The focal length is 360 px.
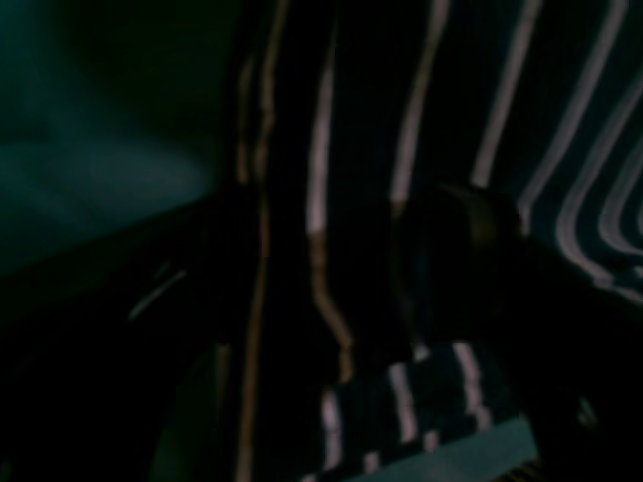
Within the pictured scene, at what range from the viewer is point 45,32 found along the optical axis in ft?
0.270

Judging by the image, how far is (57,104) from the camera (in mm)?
87

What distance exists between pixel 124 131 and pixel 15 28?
2.7 centimetres

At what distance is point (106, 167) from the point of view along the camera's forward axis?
0.093 metres

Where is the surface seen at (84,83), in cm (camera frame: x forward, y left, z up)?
(8.7, 5.3, 3.6)

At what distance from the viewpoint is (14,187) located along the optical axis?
89mm

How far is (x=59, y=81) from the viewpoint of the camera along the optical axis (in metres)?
0.086

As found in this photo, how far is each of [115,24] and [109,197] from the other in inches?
1.54

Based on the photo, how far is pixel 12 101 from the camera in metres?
0.085

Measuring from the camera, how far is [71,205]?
0.092 metres

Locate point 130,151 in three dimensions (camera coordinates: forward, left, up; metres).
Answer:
(0.094, 0.046, 0.022)

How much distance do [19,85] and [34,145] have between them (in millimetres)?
13

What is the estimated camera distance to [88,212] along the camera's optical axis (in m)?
0.093

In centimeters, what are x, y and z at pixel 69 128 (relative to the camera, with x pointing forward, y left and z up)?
(9.0, 5.8, 2.6)

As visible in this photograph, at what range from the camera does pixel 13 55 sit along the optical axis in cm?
8.2
